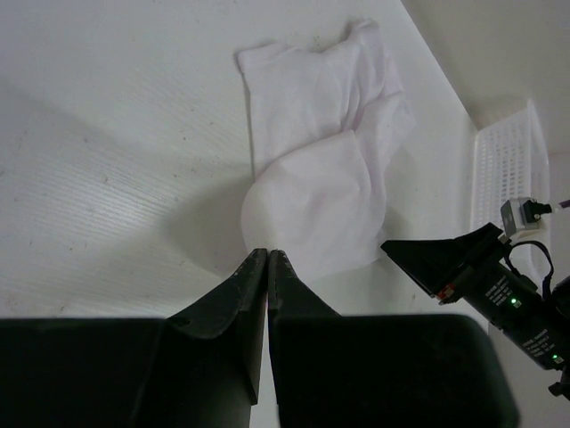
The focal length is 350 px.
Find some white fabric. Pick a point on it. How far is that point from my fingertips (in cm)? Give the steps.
Where the fingertips would meet: at (267, 257), depth ≈ 14.9 cm
White fabric: at (331, 116), depth ≈ 38.0 cm
Ahead = object depth - fingertip depth = 38.0 - 14.9 = 23.1 cm
Right of the fingertips ≈ 6.3 cm
Down from the fingertips ≈ -12.9 cm
Distance = sqrt(ahead^2 + right^2 + down^2) = sqrt(23.1^2 + 6.3^2 + (-12.9)^2) = 27.2 cm
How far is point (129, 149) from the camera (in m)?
0.225
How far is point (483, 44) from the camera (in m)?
0.601
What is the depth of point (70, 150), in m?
0.201
